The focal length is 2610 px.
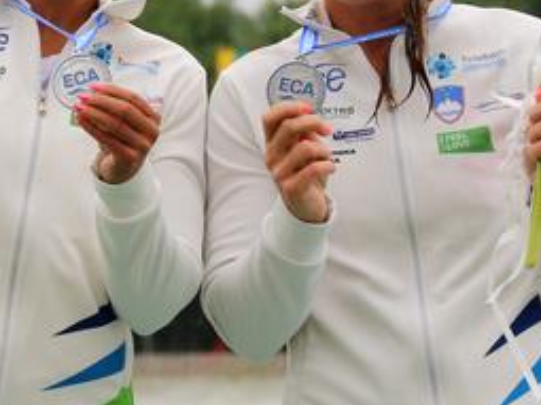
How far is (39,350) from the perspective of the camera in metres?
3.82

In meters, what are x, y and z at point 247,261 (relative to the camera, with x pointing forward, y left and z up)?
(3.64, 0.03, -0.08)

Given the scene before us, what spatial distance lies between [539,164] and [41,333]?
0.80 m

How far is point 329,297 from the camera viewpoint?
146 inches

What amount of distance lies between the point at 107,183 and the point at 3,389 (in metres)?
0.37

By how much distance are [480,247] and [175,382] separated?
22630 mm

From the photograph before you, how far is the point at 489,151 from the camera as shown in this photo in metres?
3.75

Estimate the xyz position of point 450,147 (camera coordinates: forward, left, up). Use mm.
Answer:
(3748, -258, 79)

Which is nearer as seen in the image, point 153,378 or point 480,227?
point 480,227

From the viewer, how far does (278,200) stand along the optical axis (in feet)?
11.9

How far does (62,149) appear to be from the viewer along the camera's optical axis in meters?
3.85

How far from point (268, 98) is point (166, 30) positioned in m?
48.0

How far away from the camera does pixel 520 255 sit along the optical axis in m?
3.68

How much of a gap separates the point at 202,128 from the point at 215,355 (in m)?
29.4

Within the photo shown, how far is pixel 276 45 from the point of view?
154 inches

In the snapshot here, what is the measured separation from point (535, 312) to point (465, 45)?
0.41 metres

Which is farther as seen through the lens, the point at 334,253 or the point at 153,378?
the point at 153,378

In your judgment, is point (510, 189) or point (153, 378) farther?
point (153, 378)

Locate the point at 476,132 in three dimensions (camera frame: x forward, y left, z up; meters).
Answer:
(3.74, -0.29, 0.10)

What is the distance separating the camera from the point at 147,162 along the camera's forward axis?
3.74 metres

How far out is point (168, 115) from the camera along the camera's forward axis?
12.8ft
